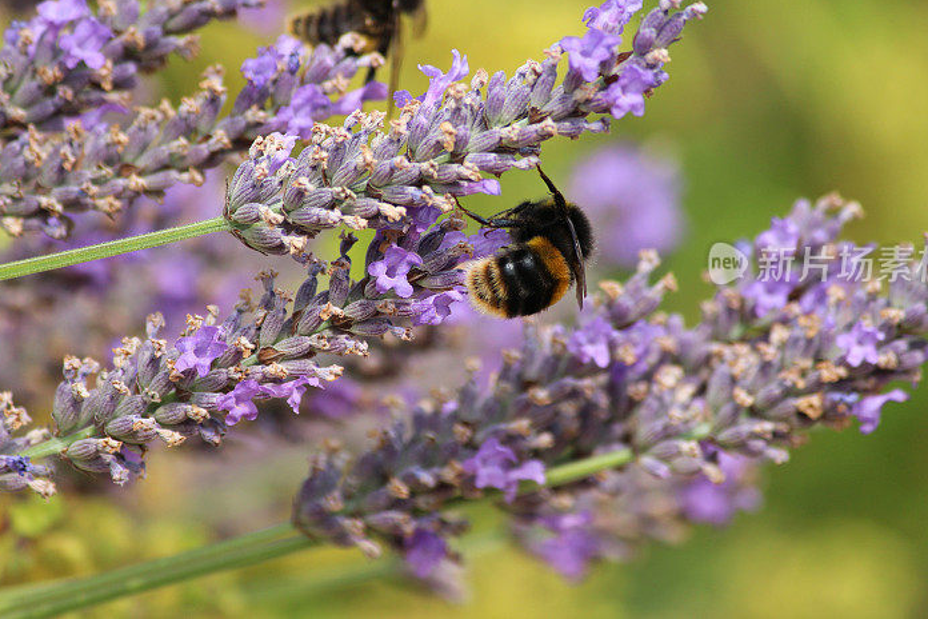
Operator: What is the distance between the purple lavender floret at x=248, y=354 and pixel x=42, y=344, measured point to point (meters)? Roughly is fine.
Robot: about 0.05 m
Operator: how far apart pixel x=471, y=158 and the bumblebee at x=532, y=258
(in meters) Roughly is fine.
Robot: about 0.03 m
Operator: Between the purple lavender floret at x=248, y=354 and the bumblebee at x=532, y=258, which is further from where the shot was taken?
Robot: the bumblebee
